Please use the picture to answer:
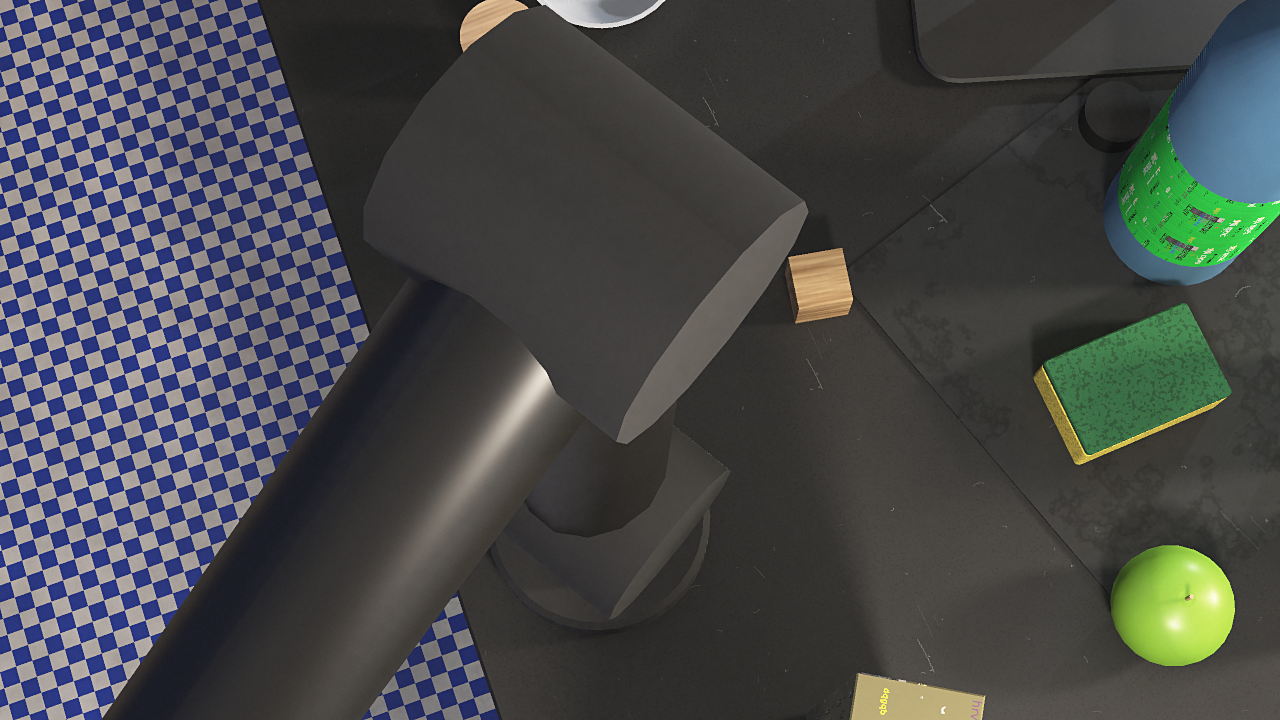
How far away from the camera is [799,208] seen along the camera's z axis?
599 millimetres

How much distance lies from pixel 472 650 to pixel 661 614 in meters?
0.785

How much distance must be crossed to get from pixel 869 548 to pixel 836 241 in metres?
0.192

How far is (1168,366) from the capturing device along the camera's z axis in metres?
1.105

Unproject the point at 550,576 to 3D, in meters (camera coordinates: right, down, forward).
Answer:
(-0.052, 0.125, 1.083)

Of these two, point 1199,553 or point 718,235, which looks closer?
point 718,235

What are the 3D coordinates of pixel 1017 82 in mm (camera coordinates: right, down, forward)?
(238, -175, 1185)

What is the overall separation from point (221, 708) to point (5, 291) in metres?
1.426

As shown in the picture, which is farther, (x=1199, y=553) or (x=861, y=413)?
(x=861, y=413)

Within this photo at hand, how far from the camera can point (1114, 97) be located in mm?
1164

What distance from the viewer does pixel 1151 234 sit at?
1.099m

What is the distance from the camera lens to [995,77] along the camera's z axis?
3.869 feet

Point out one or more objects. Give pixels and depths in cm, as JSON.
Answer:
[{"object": "sponge", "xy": [1131, 383], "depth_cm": 110.3}]

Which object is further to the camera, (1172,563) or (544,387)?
(1172,563)

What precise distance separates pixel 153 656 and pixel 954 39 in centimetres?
71.1

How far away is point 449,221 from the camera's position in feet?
1.910

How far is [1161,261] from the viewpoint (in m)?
1.121

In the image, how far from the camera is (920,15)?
3.903 ft
